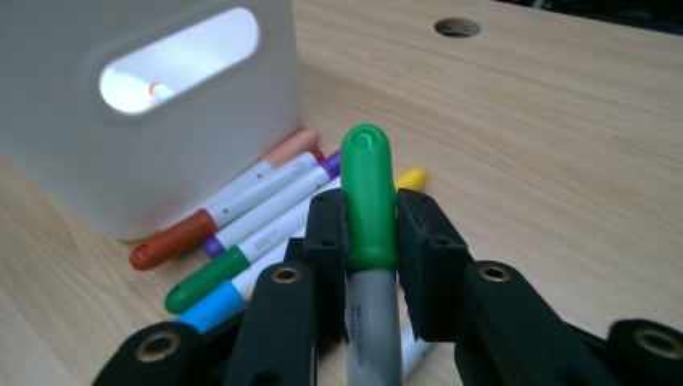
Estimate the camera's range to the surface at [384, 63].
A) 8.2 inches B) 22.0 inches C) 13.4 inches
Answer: C
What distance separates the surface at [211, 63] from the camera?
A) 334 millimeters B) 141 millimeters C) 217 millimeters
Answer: A
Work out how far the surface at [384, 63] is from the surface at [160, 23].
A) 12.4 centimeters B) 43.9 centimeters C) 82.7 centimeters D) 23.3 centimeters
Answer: D
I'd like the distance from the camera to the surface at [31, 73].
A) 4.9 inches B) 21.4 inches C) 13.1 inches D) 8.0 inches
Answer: A
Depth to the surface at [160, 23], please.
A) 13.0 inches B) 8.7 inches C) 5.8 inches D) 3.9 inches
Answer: C
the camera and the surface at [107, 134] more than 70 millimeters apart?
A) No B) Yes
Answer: B
